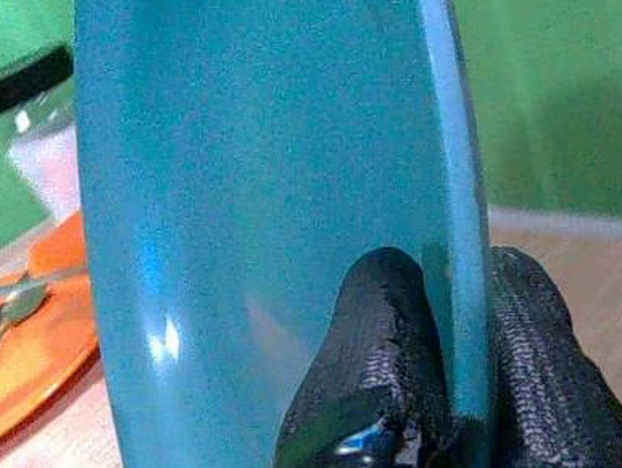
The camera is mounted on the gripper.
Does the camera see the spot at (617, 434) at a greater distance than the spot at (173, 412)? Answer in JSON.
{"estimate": false}

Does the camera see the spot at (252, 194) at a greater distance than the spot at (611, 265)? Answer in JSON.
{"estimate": false}

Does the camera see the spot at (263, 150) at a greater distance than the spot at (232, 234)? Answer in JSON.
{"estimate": false}

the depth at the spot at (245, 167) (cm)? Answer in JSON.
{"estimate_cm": 16.6}

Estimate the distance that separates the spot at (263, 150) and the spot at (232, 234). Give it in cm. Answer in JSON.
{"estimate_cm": 3.9}

